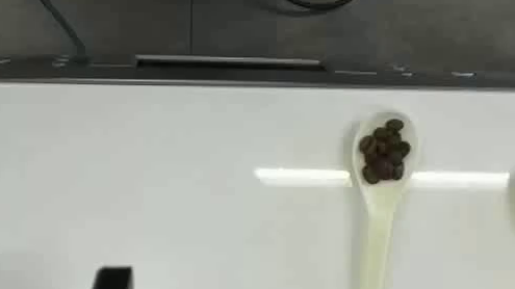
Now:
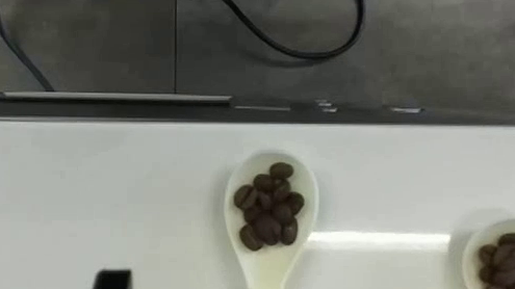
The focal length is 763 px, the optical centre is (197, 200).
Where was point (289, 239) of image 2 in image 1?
[398, 176]
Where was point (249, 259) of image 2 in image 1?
[369, 190]
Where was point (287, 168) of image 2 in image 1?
[399, 123]
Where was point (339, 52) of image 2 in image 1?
[343, 3]
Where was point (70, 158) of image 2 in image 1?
[236, 115]
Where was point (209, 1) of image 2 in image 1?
out of view
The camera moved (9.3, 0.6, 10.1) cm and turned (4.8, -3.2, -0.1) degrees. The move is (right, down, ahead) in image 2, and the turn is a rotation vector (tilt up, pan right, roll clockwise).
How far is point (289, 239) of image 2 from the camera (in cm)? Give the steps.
Match in image 1: (398, 176)
Lens distortion: small
Corrected for the turn = (398, 176) rotated by (-4.8, 3.2, 0.1) degrees = (445, 241)
Shift in x = 445 - 289 = 156 px
Pixels from centre = 445 - 197 = 248 px
Depth = (focal length * move right - pixels from centre * move ahead) / shift = (763 * 9.3 - 248 * 10.1) / 156 = (7095.9 - 2504.8) / 156 = 4591.1 / 156 = 29.4 cm
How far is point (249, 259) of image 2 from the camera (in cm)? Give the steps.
Match in image 1: (369, 190)
Lens distortion: small
Corrected for the turn = (369, 190) rotated by (-4.8, 3.2, 0.1) degrees = (415, 255)
Shift in x = 415 - 249 = 166 px
Pixels from centre = 415 - 197 = 218 px
Depth = (focal length * move right - pixels from centre * move ahead) / shift = (763 * 9.3 - 218 * 10.1) / 166 = (7095.9 - 2201.8) / 166 = 4894.1 / 166 = 29.5 cm
